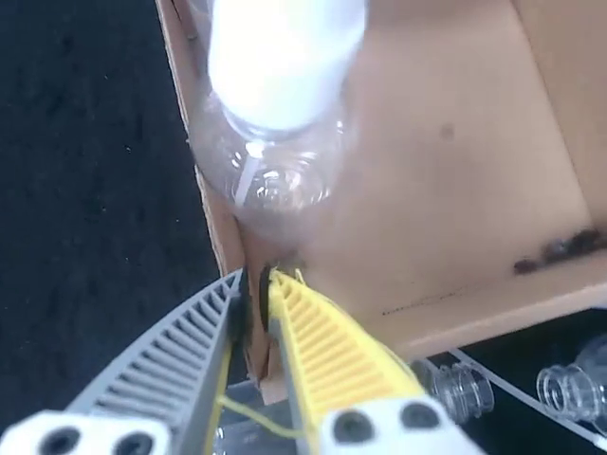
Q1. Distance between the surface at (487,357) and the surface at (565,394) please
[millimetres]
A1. about 34 mm

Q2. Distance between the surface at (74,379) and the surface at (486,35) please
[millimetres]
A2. about 241 mm

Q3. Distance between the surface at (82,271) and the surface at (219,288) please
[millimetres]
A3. about 102 mm

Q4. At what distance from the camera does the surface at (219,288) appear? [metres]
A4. about 0.120 m

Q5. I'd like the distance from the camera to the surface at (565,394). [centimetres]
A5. about 17.5 cm

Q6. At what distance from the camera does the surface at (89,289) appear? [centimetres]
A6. about 19.0 cm

